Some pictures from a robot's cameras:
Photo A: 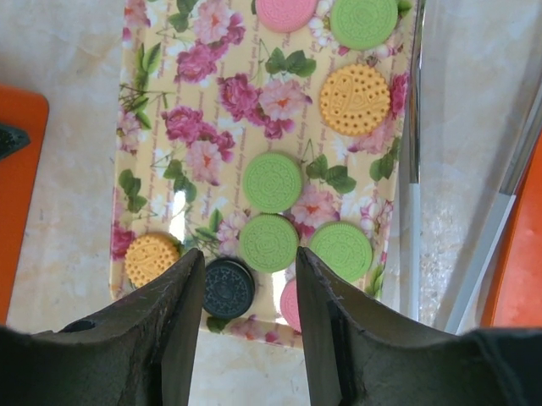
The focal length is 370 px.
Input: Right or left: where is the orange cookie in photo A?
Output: Right.
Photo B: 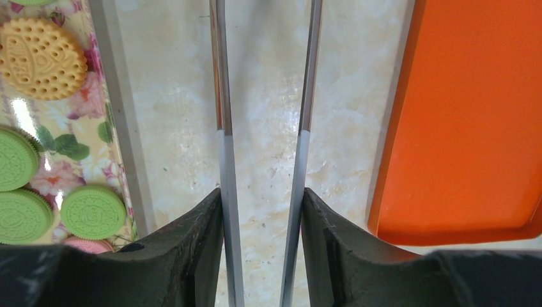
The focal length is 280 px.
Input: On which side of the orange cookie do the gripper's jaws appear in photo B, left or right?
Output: Right.
